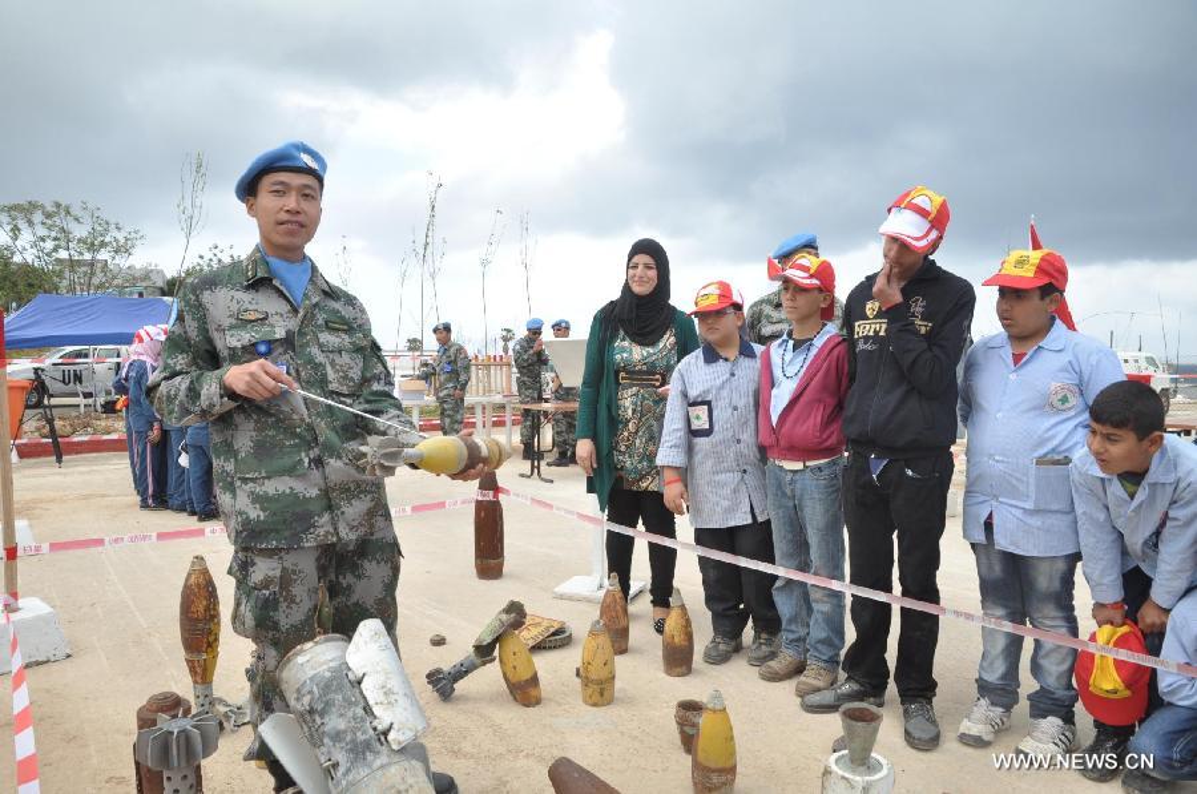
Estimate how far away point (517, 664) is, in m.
3.48
